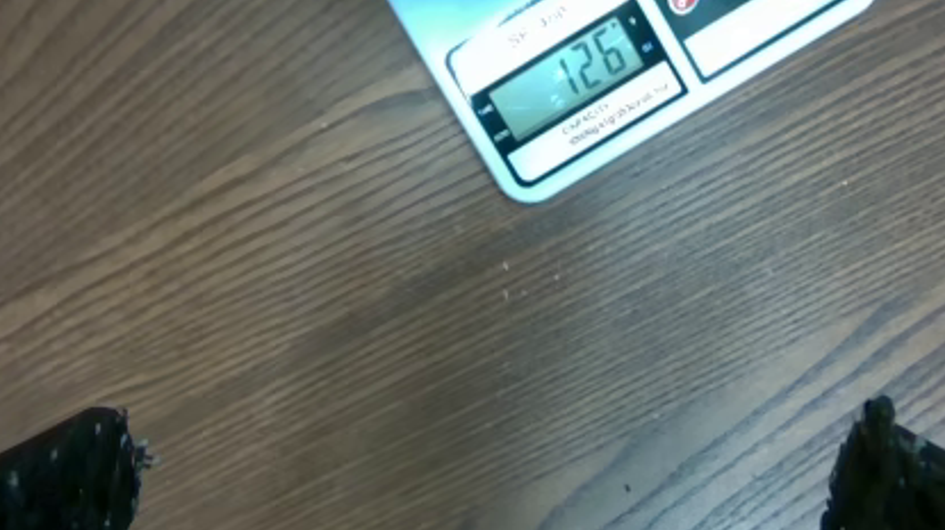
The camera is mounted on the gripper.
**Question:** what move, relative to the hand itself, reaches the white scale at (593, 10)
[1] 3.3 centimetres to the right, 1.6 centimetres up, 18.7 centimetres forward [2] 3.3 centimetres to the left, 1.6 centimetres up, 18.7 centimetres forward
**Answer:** 1

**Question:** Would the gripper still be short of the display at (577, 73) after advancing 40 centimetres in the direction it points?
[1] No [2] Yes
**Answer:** 1

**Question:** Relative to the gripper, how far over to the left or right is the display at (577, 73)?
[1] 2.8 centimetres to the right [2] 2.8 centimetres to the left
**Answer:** 1

